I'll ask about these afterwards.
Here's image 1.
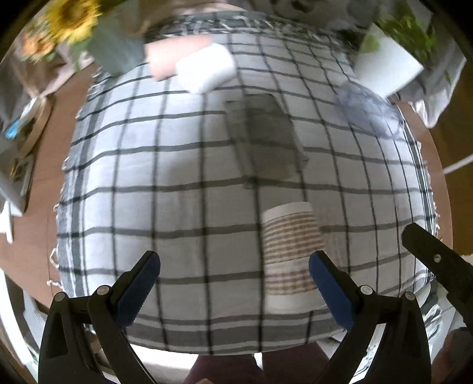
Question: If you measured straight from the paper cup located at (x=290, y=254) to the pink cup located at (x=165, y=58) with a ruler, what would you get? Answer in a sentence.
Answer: The 3D distance between the paper cup located at (x=290, y=254) and the pink cup located at (x=165, y=58) comes to 29.4 centimetres.

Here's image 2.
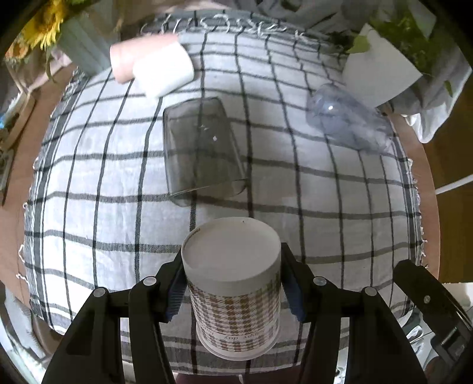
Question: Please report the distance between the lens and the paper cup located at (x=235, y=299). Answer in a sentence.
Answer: The paper cup located at (x=235, y=299) appears at a camera distance of 7.7 centimetres.

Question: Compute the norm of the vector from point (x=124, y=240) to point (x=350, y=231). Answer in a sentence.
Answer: As the crow flies, point (x=124, y=240) to point (x=350, y=231) is 26.5 centimetres.

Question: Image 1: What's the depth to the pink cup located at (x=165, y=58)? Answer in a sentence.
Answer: The camera depth at the pink cup located at (x=165, y=58) is 18.9 centimetres.

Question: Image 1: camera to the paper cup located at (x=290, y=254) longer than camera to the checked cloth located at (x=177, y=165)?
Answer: nope

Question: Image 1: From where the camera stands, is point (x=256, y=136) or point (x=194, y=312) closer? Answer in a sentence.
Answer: Of point (x=256, y=136) and point (x=194, y=312), the lower depth value goes to point (x=194, y=312).

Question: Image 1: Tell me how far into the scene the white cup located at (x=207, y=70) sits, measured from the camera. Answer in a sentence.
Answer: Measured from the camera, the white cup located at (x=207, y=70) is 19.0 centimetres away.

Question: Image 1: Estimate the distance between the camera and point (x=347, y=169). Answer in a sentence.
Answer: Looking through the camera, point (x=347, y=169) is about 21.7 centimetres away.

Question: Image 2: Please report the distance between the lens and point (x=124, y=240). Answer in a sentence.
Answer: From where the picture was taken, point (x=124, y=240) is about 16.4 centimetres away.

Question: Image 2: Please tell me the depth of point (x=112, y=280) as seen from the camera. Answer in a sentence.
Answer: In camera coordinates, point (x=112, y=280) has a depth of 15.2 centimetres.

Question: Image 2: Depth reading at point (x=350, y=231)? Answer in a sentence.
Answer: Relative to the camera, point (x=350, y=231) sits at a depth of 19.3 centimetres.

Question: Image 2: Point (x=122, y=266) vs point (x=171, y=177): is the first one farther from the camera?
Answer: yep

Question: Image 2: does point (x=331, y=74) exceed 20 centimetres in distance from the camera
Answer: yep

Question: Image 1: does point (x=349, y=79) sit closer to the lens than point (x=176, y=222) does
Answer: nope

